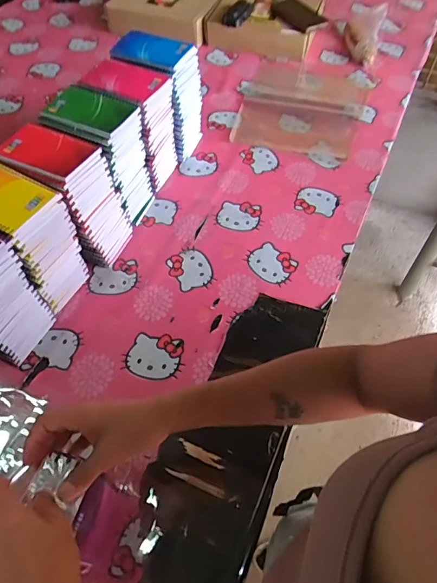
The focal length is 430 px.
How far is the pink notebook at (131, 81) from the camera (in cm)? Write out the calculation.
Edges: (86, 73), (171, 96)
Actual size: about 14.4 cm
Apparent size = sqrt((171 - 86)^2 + (96 - 73)^2) = 88 px
Distance from the camera = focal length * actual size / apparent size = 430 * 14.4 / 88 = 70.4 cm
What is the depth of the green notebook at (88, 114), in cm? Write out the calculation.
Edges: (38, 119), (139, 114)
Actual size: about 15.4 cm
Apparent size = sqrt((139 - 38)^2 + (119 - 114)^2) = 101 px
Distance from the camera = focal length * actual size / apparent size = 430 * 15.4 / 101 = 65.6 cm
